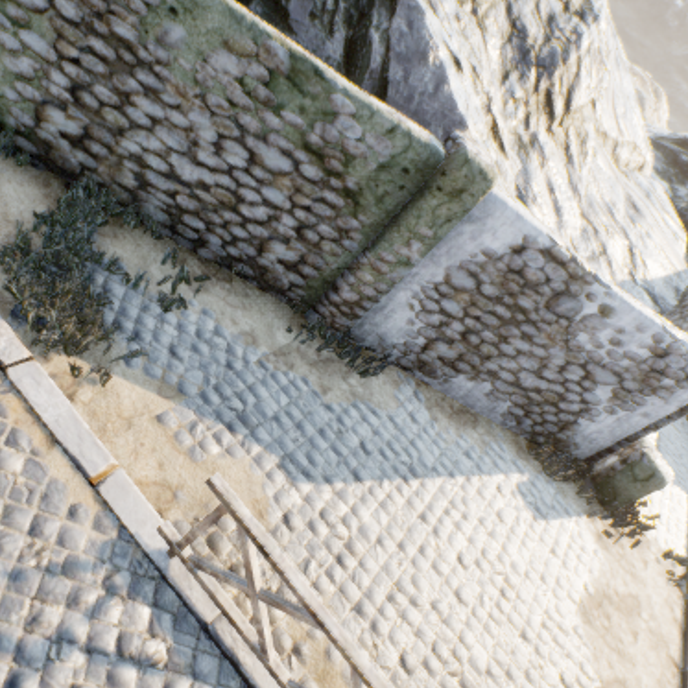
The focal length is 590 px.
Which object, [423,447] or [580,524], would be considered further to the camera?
[580,524]

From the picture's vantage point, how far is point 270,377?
7885mm

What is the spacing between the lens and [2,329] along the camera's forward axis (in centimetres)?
562

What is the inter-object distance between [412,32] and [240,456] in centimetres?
678

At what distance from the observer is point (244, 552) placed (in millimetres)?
4738

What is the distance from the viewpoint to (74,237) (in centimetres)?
703

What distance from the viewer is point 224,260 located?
8665 mm

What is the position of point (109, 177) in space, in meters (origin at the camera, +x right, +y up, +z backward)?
(-3.14, 2.18, -7.73)

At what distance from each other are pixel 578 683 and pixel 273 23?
1012cm

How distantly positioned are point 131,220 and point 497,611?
714 centimetres

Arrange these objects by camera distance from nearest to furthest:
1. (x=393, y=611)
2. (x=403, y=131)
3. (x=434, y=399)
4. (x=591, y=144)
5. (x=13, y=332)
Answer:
(x=13, y=332), (x=393, y=611), (x=403, y=131), (x=434, y=399), (x=591, y=144)

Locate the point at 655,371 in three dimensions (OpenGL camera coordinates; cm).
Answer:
(486, -52, -1024)

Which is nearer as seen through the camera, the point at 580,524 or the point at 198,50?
the point at 198,50

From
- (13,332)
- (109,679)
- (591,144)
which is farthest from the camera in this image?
(591,144)

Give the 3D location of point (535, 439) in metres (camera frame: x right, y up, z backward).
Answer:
(3.44, -1.83, -11.36)

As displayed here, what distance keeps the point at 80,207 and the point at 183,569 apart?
4682 millimetres

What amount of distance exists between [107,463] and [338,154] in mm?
4691

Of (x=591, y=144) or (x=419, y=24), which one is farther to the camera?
(x=591, y=144)

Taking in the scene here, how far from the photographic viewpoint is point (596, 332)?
31.8 ft

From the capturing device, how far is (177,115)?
23.8 feet

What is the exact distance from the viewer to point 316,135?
7.52m

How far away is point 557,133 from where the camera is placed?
15.2m

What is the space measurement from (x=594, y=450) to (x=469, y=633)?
5.48 metres
